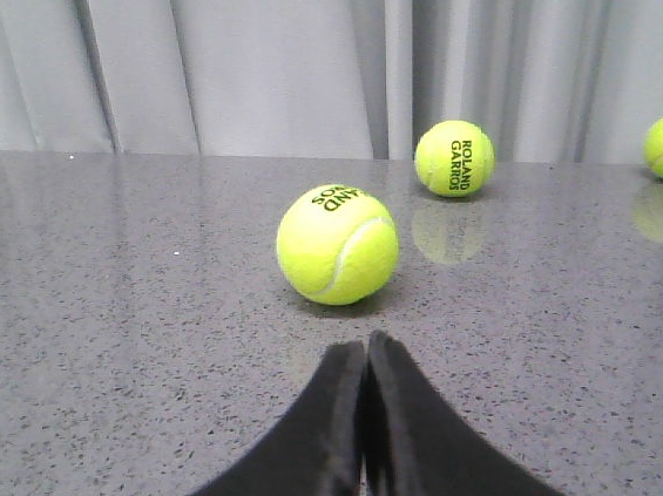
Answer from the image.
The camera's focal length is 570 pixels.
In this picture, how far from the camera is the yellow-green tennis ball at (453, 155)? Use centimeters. Approximately 49.0 cm.
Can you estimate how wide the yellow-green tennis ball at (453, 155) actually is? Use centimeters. Approximately 6.9 cm.
